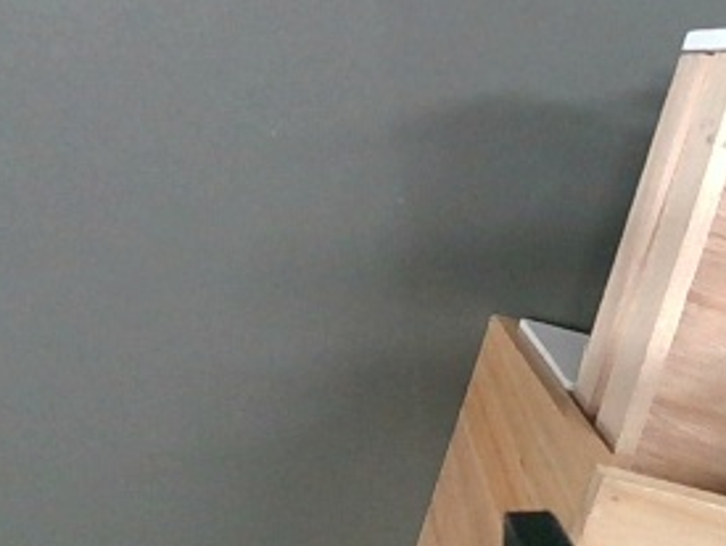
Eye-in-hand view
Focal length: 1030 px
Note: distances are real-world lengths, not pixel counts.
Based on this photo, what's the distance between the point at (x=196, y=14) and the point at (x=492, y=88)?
16.6 cm

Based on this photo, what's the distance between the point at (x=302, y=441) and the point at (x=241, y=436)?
3.6 cm

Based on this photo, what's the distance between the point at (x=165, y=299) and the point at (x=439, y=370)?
16.3 cm

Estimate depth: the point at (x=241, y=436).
60.3 cm

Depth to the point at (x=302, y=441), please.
60.7 cm

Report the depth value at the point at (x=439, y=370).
60.1 cm

